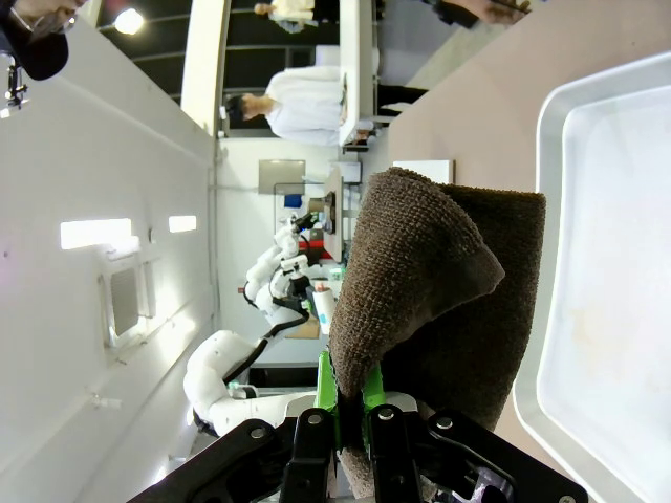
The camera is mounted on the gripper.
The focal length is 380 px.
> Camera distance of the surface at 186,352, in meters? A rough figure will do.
4.4
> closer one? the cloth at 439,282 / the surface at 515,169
cloth at 439,282
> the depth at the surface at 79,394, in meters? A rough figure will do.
2.0
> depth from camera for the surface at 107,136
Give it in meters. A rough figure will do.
2.6
